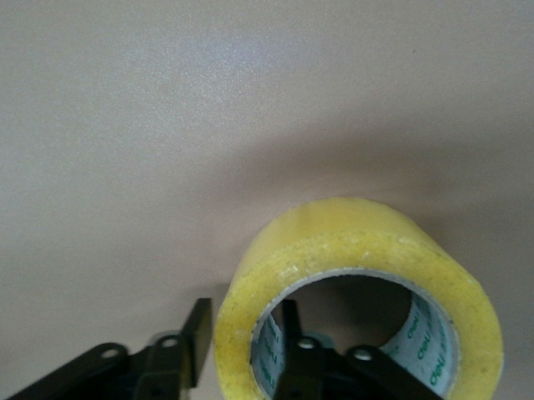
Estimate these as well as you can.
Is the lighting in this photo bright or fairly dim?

The lighting is fairly dim, with soft shadows on the surface.

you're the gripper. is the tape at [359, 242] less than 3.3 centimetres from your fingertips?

nope

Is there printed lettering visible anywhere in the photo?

Yes, there is green lettering on the inside of the roll's core.

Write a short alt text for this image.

A black gripper with one finger inside a roll of yellow tape on a plain greyish surface.

